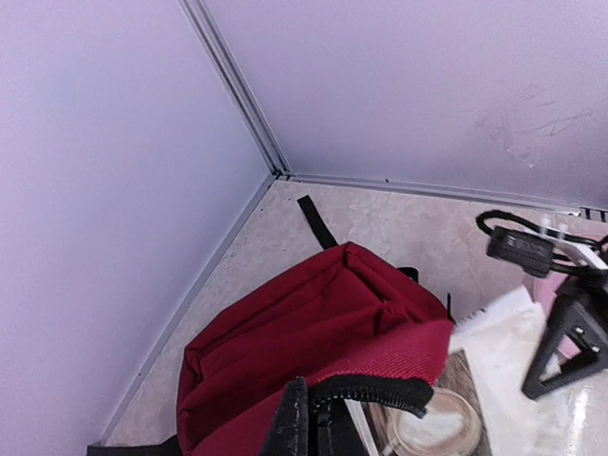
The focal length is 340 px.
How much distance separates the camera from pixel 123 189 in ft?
1.557

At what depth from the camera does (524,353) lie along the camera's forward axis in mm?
203

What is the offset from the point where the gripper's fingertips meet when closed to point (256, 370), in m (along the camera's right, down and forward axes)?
(-0.057, 0.110, 0.261)

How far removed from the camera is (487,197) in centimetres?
52.8

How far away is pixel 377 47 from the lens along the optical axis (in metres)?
0.451

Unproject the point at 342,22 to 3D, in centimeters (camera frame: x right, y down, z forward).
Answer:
(5.7, -31.2, 44.1)

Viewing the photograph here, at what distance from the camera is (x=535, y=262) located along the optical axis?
0.198 meters

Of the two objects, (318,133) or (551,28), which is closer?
(551,28)

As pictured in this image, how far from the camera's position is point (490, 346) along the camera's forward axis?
0.705ft

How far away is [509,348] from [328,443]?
0.214 m

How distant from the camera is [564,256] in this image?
0.194 meters

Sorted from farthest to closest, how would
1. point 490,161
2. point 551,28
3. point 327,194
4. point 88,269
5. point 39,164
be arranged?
1. point 327,194
2. point 490,161
3. point 88,269
4. point 39,164
5. point 551,28

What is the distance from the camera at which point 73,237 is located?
1.352ft

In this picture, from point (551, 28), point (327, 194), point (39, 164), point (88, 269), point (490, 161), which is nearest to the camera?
point (551, 28)

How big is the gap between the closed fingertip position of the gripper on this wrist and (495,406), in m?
0.190

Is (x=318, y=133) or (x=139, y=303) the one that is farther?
(x=318, y=133)

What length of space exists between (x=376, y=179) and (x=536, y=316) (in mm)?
494

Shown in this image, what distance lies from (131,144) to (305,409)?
0.516m

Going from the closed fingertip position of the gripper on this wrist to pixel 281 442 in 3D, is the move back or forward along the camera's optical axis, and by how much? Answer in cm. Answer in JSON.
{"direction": "back", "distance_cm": 3.2}

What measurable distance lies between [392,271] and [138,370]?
0.478 meters

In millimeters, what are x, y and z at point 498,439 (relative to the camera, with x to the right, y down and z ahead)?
(144, 157, 186)

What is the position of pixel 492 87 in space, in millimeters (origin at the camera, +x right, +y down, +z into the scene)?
(276, -207, 411)

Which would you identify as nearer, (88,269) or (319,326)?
(319,326)

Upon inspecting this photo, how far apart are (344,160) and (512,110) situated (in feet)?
1.140

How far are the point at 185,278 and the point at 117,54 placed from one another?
0.416 meters

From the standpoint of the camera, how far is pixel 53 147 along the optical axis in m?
0.367

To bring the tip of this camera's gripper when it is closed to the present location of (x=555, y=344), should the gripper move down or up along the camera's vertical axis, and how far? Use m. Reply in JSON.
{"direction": "down", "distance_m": 0.033}
